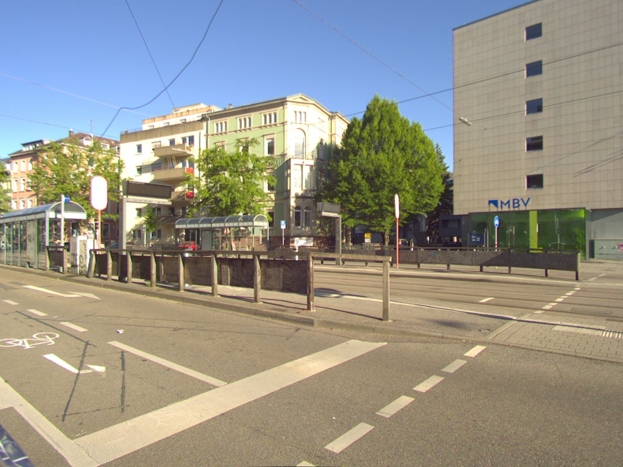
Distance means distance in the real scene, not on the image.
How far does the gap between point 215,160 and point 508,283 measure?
94.9 ft

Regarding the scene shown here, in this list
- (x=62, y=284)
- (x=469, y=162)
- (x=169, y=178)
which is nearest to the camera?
(x=62, y=284)

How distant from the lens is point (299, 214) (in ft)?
158

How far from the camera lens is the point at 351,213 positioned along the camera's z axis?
3653cm

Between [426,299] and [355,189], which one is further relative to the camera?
[355,189]

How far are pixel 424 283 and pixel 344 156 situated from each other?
2828 centimetres

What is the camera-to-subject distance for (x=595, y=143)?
107 feet

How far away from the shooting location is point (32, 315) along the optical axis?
24.0 ft

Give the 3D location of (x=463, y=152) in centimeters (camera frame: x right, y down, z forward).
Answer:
(1508, -786, 3929)

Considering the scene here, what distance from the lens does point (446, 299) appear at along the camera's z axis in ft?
28.8

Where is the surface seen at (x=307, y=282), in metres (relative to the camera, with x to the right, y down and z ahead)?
(-0.07, 0.88, 7.17)

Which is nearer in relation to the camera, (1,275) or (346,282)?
(346,282)

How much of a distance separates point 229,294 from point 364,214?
2950 cm

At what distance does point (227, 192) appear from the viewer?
122ft

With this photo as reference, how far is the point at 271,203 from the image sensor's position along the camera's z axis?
41701mm

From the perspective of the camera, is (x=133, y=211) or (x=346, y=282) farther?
(x=133, y=211)

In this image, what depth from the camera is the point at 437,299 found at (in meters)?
8.76

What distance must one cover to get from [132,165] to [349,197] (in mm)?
31176

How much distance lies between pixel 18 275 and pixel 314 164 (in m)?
29.2

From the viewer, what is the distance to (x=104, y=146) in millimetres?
49120

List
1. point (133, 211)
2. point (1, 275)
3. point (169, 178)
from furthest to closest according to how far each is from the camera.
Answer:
1. point (133, 211)
2. point (169, 178)
3. point (1, 275)

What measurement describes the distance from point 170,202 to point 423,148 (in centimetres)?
2897

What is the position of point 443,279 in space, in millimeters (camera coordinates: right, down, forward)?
(4950, 1682, 14829)
